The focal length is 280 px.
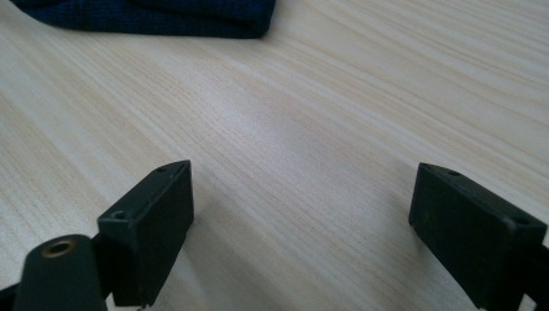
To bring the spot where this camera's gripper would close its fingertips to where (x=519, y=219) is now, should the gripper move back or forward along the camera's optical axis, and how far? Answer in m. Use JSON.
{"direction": "back", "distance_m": 0.055}

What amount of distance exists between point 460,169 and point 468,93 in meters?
0.043

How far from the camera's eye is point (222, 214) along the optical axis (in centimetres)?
11.2

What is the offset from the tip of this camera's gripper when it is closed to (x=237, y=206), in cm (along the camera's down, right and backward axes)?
(1.4, -2.4, -0.1)

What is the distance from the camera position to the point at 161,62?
151 mm

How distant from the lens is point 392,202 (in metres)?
0.114

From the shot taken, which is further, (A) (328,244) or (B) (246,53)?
(B) (246,53)

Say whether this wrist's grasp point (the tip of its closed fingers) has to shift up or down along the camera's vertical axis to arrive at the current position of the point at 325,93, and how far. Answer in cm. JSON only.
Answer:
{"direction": "up", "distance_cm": 3.7}

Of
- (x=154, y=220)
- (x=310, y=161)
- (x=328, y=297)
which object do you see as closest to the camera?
(x=154, y=220)

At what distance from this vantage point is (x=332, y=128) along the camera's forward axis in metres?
0.130

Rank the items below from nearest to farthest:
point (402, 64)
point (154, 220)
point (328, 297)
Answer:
point (154, 220)
point (328, 297)
point (402, 64)

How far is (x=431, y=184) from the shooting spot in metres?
0.081

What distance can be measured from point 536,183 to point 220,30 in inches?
6.53

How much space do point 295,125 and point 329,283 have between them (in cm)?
6.8

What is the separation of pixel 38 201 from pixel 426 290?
0.512 ft

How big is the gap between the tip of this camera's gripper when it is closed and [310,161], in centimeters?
1.3

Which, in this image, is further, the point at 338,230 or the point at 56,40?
the point at 56,40

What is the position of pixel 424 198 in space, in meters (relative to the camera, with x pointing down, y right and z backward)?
(0.013, 0.045, -0.085)

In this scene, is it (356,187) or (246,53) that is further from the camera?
(246,53)

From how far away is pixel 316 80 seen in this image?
143 millimetres

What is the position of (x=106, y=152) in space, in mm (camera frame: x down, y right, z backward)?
(-1, -75, -126)

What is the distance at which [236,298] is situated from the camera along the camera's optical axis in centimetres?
9.9

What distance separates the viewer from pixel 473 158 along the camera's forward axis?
0.122 metres

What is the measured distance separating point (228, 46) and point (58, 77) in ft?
0.300

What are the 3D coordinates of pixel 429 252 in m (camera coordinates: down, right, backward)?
(0.036, 0.058, -0.105)

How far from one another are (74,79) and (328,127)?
134 millimetres

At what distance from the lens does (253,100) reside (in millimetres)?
138
